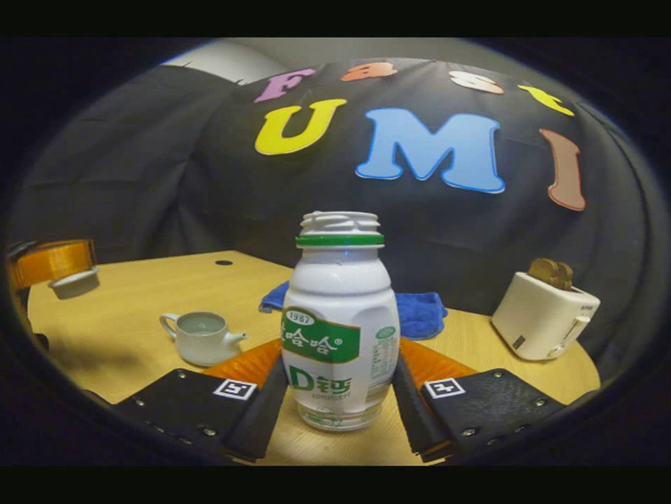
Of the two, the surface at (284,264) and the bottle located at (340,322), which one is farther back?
I'd go with the surface at (284,264).
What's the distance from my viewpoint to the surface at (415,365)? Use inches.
That's 3.6 inches.
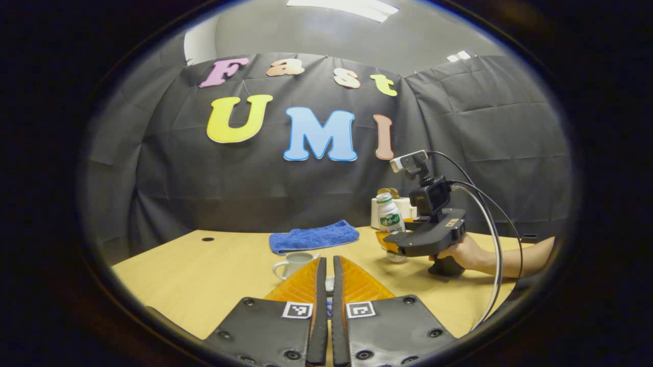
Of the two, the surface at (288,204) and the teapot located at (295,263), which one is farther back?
I'd go with the surface at (288,204).
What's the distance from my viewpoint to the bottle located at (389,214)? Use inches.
That's 12.4 inches.
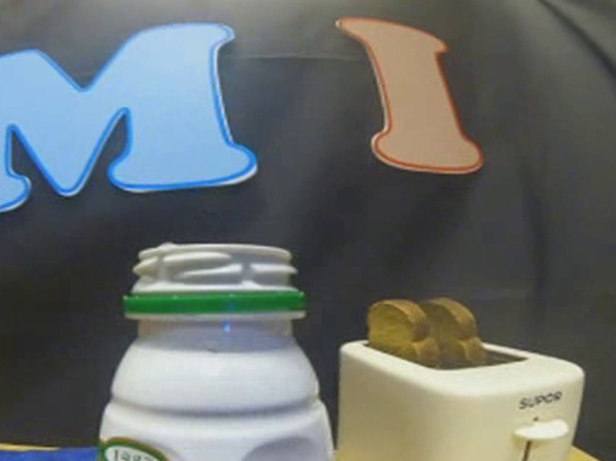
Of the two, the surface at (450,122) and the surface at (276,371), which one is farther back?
I'd go with the surface at (450,122).
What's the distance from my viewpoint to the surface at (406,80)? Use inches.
That's 20.9 inches.
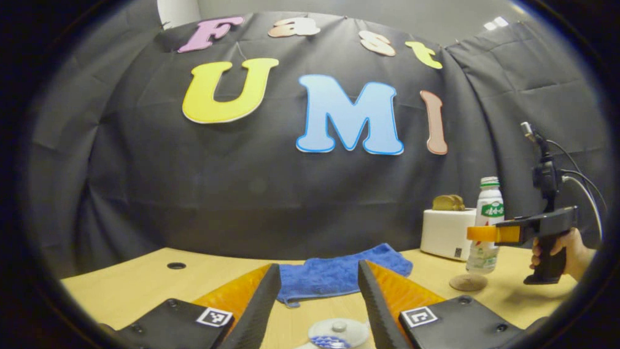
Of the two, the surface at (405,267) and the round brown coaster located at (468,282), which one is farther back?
I'd go with the surface at (405,267).
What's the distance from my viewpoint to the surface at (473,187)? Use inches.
That's 24.7 inches.
